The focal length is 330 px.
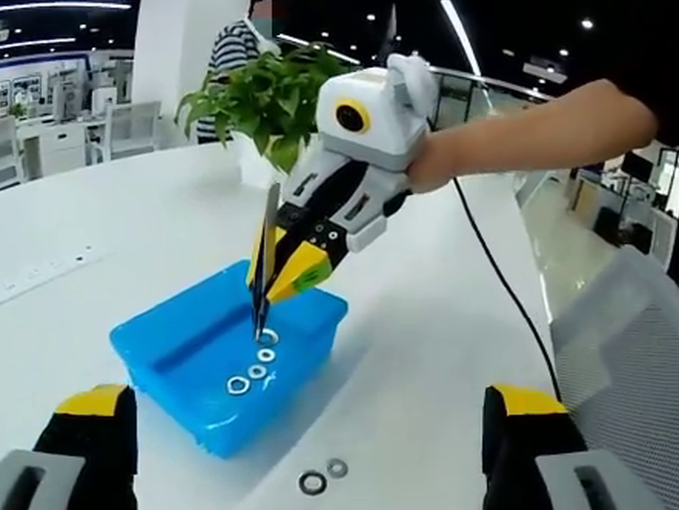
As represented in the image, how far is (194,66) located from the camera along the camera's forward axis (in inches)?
98.91

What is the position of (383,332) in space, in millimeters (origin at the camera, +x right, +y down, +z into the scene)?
(47, 82, 338)

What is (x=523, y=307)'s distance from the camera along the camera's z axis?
420 mm

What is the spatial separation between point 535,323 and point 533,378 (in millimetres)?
120

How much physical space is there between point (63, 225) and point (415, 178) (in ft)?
1.858

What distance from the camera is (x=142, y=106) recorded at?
1995 mm

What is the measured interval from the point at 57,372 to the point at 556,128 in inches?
19.63

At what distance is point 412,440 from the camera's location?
22.1 cm

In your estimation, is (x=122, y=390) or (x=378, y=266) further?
(x=378, y=266)

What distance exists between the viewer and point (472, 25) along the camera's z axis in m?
3.709

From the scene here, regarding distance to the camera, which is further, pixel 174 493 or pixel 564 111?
pixel 564 111

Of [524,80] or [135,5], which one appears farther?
[524,80]

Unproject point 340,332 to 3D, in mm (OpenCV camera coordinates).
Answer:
(2, 80, 328)

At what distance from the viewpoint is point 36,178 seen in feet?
5.065

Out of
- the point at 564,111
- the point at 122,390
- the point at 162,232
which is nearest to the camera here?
the point at 122,390

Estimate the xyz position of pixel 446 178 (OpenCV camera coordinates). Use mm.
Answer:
(98, -68, 278)

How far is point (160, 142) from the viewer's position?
224.9 centimetres

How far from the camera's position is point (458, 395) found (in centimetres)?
26.7

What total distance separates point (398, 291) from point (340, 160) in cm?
21.8

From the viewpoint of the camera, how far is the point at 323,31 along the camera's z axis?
14.989 feet

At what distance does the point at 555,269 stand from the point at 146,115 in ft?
13.030

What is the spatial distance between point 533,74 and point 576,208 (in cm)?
244.9

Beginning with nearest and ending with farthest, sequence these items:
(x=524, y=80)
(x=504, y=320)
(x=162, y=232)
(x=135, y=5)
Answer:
1. (x=504, y=320)
2. (x=162, y=232)
3. (x=135, y=5)
4. (x=524, y=80)
